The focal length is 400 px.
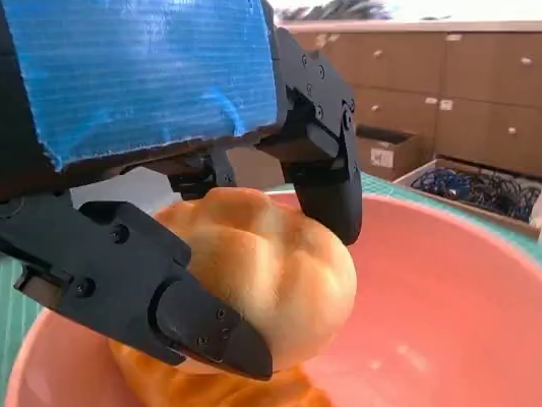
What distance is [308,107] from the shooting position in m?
0.12

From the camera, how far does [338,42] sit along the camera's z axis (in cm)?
225.4

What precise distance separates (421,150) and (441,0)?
0.80 m

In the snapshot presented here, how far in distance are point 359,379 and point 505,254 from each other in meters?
0.10

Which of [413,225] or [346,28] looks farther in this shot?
[346,28]

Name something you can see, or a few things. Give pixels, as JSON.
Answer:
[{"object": "pale round bread roll", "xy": [266, 271]}]

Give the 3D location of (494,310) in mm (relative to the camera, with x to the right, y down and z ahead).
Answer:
(104, 50, 184)

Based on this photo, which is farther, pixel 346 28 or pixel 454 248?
pixel 346 28

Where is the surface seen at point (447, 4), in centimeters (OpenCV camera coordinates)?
(92.8, -104.3, 206.9)

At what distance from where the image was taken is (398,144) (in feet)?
6.33

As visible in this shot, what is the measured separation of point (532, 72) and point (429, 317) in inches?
71.75

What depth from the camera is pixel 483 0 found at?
1.94 metres

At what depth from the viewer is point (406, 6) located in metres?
2.23

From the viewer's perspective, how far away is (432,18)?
6.215ft

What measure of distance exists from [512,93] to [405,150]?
1.674ft

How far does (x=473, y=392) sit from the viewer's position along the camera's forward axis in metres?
0.18

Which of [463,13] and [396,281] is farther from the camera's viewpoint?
[463,13]

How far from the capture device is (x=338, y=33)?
223.5 centimetres
